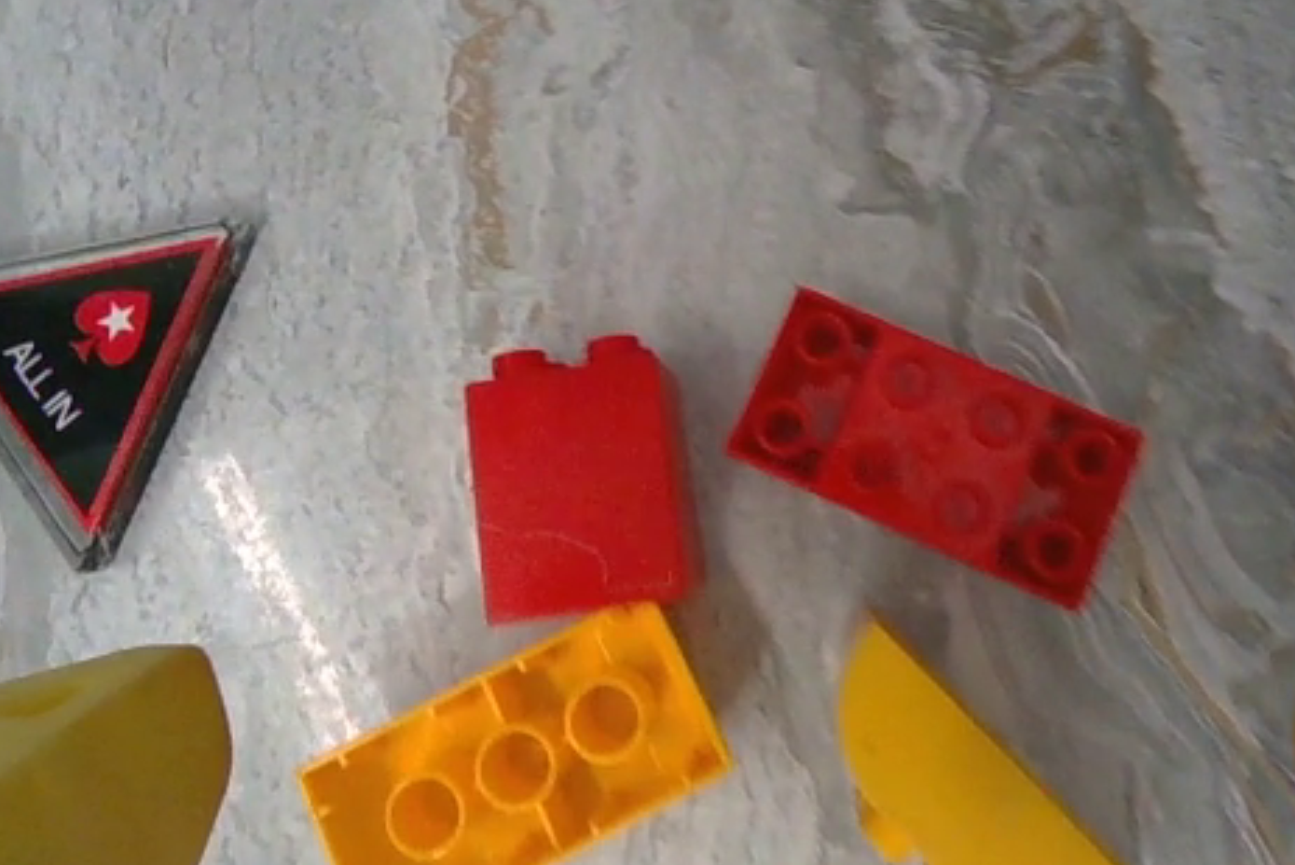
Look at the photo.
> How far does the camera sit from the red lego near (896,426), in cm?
about 18.4 cm
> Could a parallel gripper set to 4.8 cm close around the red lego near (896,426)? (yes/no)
yes
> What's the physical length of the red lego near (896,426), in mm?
about 63 mm
